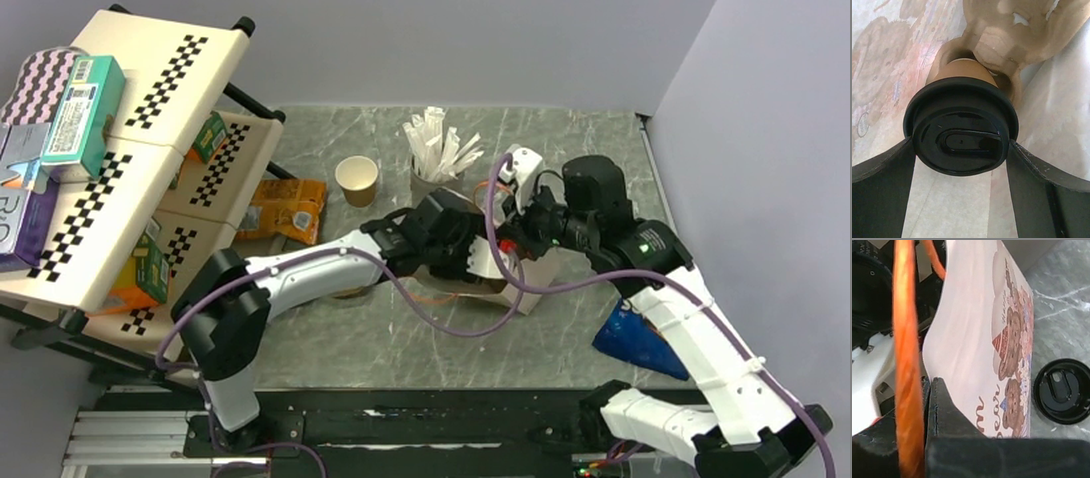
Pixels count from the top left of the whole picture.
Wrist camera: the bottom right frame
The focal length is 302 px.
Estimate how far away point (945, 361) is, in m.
0.149
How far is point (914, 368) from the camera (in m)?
0.071
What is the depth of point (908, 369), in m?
0.070
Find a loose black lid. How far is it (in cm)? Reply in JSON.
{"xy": [1064, 391], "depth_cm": 42.0}
